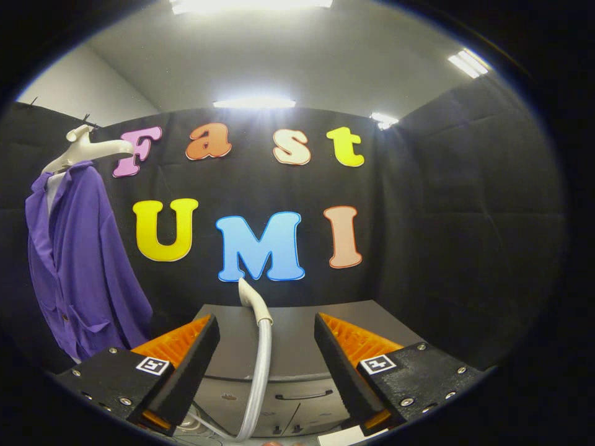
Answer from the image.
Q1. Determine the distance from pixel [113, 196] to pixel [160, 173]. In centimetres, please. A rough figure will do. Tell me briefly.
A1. Around 30 cm.

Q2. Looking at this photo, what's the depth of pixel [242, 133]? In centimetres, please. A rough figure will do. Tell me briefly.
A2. Estimated at 87 cm.

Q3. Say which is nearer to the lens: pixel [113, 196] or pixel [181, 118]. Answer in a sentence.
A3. Pixel [113, 196] is nearer the lens.

